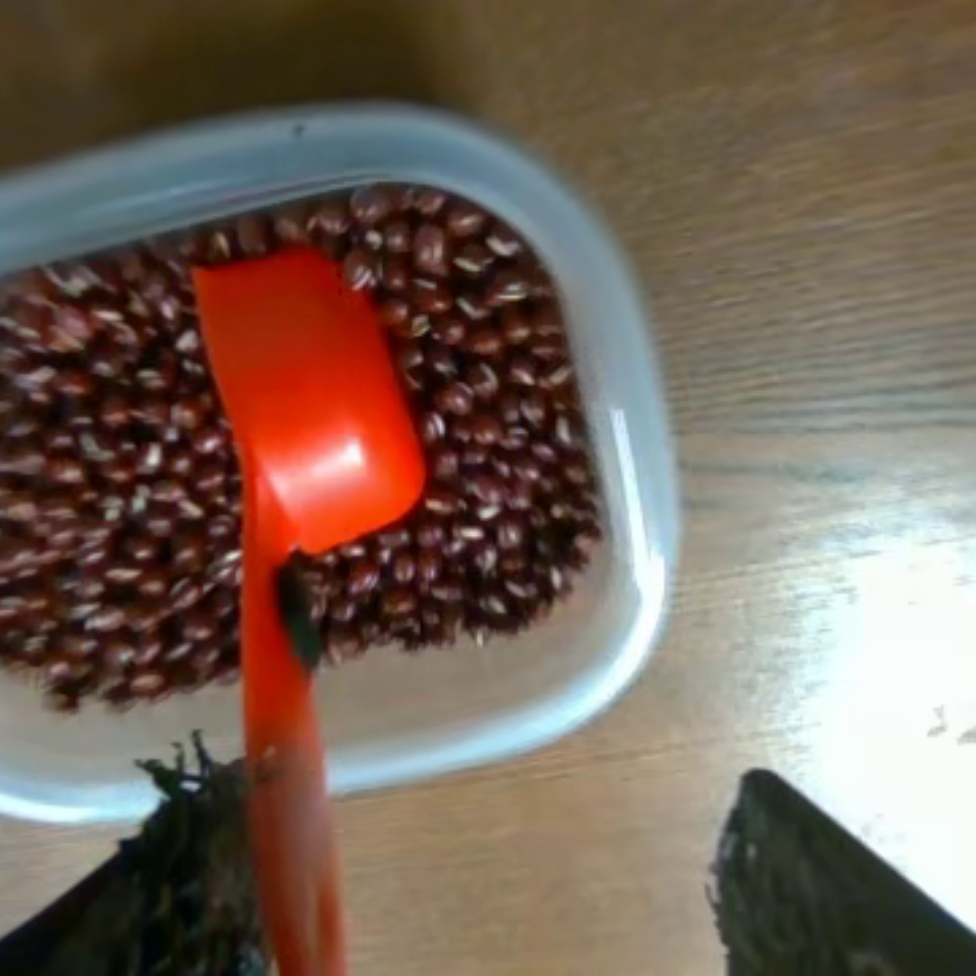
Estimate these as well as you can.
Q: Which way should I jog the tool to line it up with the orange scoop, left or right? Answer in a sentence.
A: I'd say left.
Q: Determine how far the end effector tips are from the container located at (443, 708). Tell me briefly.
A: 82 millimeters away.
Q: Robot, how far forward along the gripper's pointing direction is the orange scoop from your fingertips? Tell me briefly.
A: Approx. 75 millimeters.
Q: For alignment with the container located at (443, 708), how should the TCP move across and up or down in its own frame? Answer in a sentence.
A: It's 14 millimeters left and 42 millimeters down.
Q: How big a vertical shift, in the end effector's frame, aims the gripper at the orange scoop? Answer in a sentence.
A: Move 29 millimeters up.
